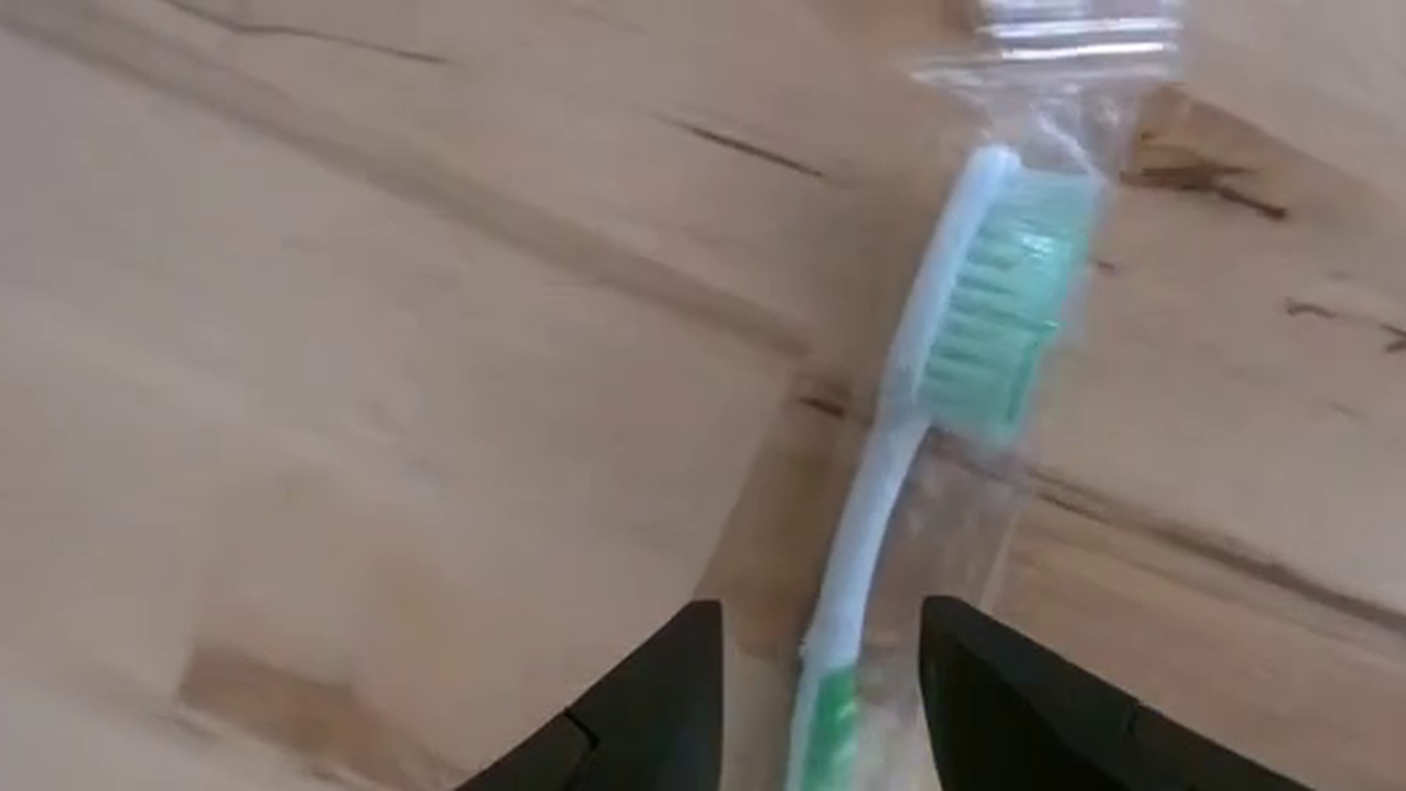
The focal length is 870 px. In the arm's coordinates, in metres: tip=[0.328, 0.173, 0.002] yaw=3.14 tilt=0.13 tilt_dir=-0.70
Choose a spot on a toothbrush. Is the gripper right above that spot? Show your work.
Toothbrush: at (1006, 255)
Spot straight below the gripper: (836, 612)
Gap right in the picture ≈ 0.019 m
Gap up in the picture ≈ 0.045 m
Picture right, in the arm's axes = (cos(yaw), sin(yaw)) = (cos(3.14), sin(3.14)) = (-1.000, 0.002)
Picture up, in the arm's axes = (-sin(yaw), cos(yaw)) = (-0.002, -1.000)
Move = gap right × picture right + gap up × picture up = 0.019 × (-1.000, 0.002) + 0.045 × (-0.002, -1.000) = (-0.019, -0.045) m
Target = tip + move = (0.328, 0.173) + (-0.019, -0.045) = (0.309, 0.128) m
Length of the move = √((-0.019)² + (-0.045)²) = 0.049 m
Lined up (within 0.02 m)? 0.049 ≥ 0.02, so no
